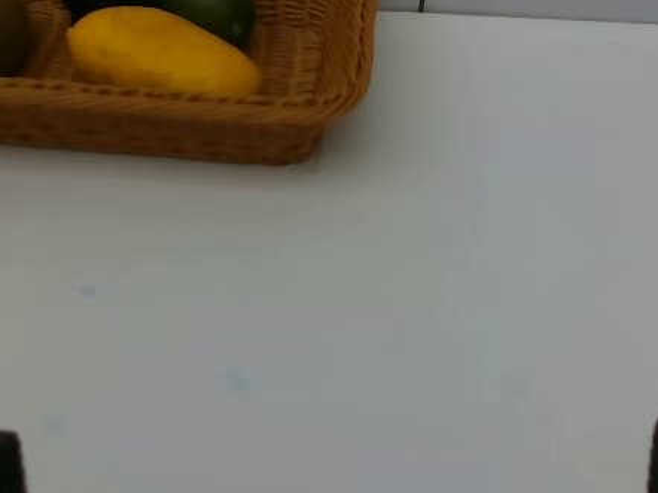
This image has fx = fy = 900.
What depth does the camera see point (97, 309) at?
A) 0.48 metres
B) 0.32 metres
A
Tell me the distance from the camera to point (182, 60).
A) 0.53 metres
B) 0.15 metres
C) 0.28 metres
A
Which object has the greater depth, point (551, 112) or point (69, 383)?
A) point (69, 383)
B) point (551, 112)
B
how far is point (551, 112) from point (97, 309) in real life
A) 0.55 metres
B) 0.33 metres
C) 0.20 metres
D) 0.12 metres
B
Depth estimate for point (222, 166), please.
A) 0.18 metres
B) 0.32 metres
C) 0.56 metres
C
